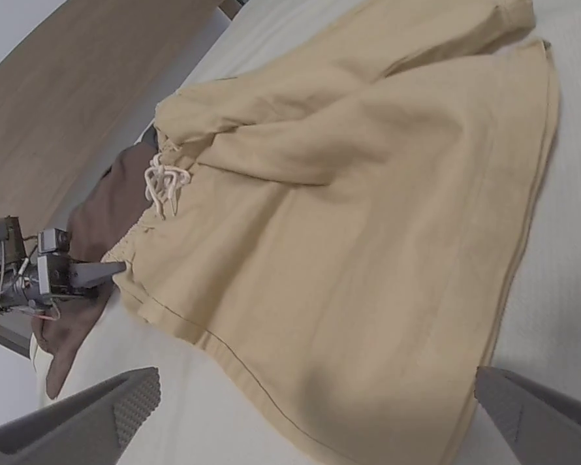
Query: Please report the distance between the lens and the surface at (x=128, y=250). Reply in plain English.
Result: Depth: 16.2 in.
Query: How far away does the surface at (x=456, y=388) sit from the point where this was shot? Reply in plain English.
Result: It's about 4.3 in away.
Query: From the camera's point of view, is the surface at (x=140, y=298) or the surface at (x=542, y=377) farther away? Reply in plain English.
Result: The surface at (x=140, y=298), it's more distant.
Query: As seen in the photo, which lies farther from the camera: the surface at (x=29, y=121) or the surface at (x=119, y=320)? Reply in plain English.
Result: The more distant is the surface at (x=29, y=121).
